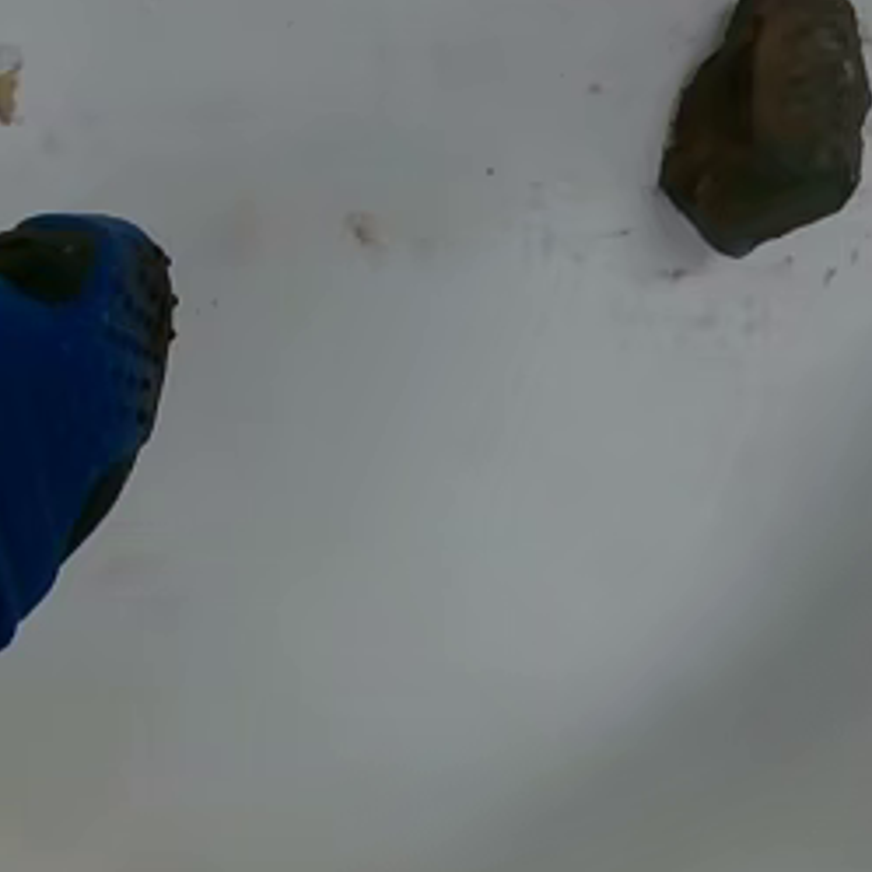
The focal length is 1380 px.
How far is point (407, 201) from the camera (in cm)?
15.9
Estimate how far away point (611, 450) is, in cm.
17.1
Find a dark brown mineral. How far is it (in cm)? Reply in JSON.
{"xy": [768, 117], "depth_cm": 13.7}
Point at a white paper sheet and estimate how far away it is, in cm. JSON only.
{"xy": [593, 730], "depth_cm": 18.5}
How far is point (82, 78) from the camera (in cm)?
15.2
